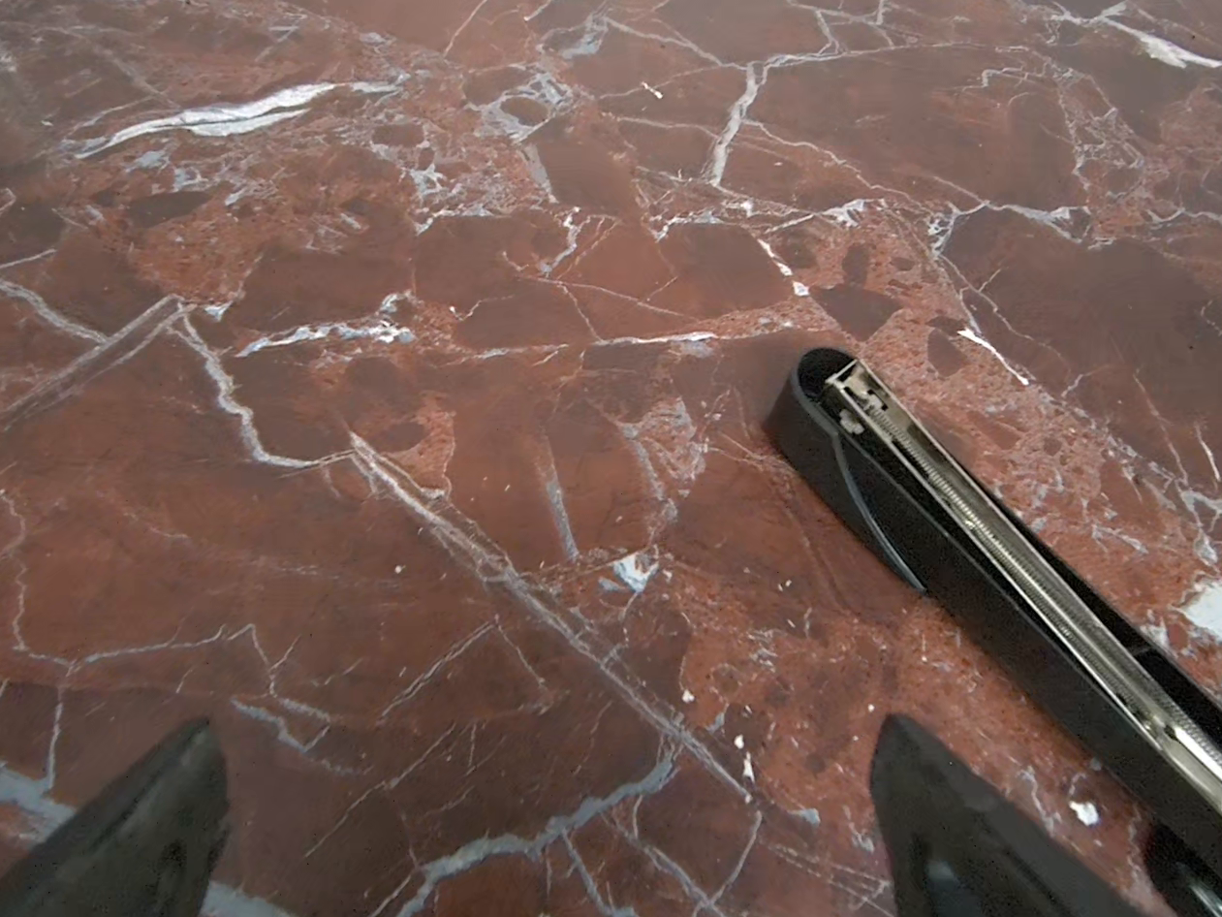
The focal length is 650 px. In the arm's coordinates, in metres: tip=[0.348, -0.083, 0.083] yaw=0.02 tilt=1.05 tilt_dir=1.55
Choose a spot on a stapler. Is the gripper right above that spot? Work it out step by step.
Stapler: at (1031, 601)
Spot straight below the gripper: (520, 794)
Offset right in the image: about 0.126 m
Offset up in the image: about 0.036 m
Image right, in the arm's axes = (cos(yaw), sin(yaw)) = (cos(0.02), sin(0.02)) = (1.000, 0.020)
Image up, in the arm's axes = (-sin(yaw), cos(yaw)) = (-0.020, 1.000)
Move = offset right * image right + offset up * image up = 0.126 * (1.000, 0.020) + 0.036 * (-0.020, 1.000) = (0.125, 0.039) m
Goal = tip + move = (0.348, -0.083) + (0.125, 0.039) = (0.473, -0.044) m
Distance to move = sqrt(0.125^2 + 0.039^2) = 0.131 m
Lined up (within 0.02 m)? 0.131 >= 0.02, so no
